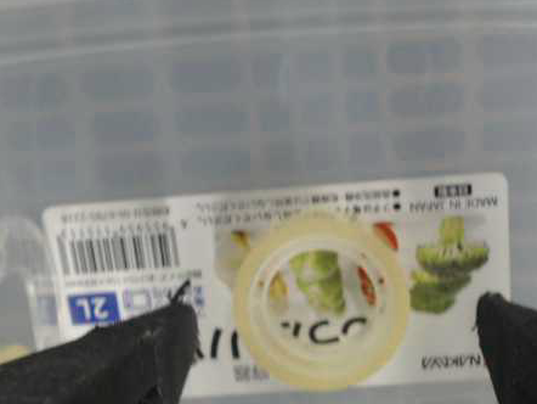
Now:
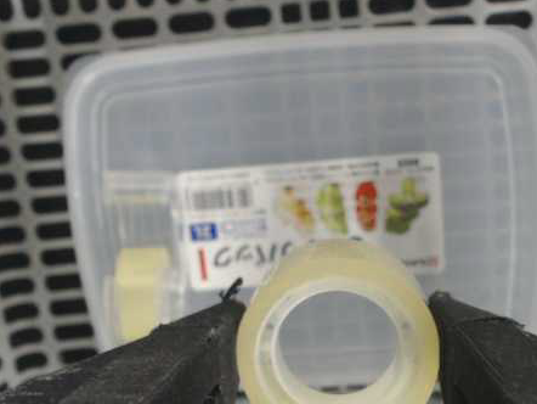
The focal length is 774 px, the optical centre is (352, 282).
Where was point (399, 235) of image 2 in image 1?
[434, 315]
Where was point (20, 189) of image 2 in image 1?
out of view
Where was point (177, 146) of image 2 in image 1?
[41, 160]
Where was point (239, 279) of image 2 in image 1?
hidden
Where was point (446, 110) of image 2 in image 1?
[523, 96]
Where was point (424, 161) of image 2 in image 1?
[482, 188]
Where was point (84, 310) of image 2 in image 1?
out of view
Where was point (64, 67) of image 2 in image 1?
out of view
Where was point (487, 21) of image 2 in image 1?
out of view
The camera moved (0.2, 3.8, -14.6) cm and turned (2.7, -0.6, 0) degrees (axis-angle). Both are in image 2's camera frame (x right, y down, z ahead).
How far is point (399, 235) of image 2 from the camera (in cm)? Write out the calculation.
Same point in image 1: (434, 315)
Lens distortion: small
Without the rotation = (434, 315) rotated by (-2.7, 0.6, 0) degrees = (442, 352)
Shift in y = 352 − 235 = 117 px
Pixels from centre = 352 − 282 = 70 px
Depth = (focal length × move down − pixels from centre × move ahead) / shift = (774 × 3.8 − 70 × (-14.6)) / 117 = (2941.2 − (-1022)) / 117 = 3963.2 / 117 = 33.9 cm
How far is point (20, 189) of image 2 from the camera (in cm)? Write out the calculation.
Same point in image 1: out of view, so can't triangulate
Depth by eye ≈ 37.7 cm
